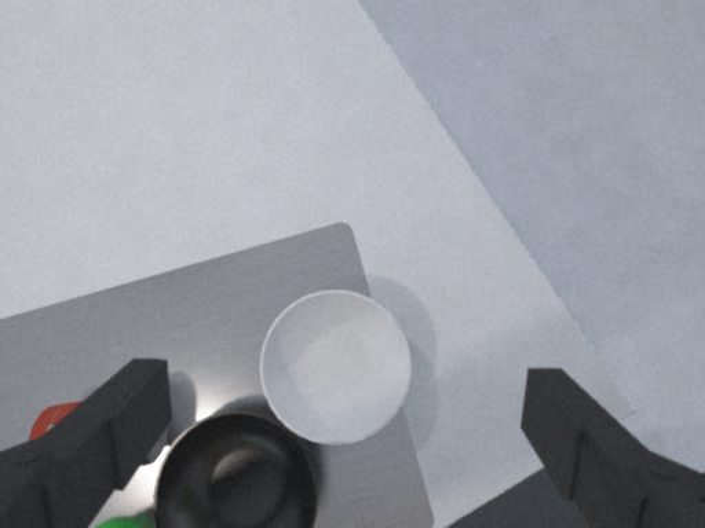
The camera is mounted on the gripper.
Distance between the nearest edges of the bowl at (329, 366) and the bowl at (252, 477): 0.3 inches
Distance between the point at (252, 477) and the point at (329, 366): 5.7 inches
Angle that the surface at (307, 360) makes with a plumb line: 85 deg
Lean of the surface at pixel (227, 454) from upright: 89 deg
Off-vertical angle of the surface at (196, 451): 53 deg
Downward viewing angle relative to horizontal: 81 deg
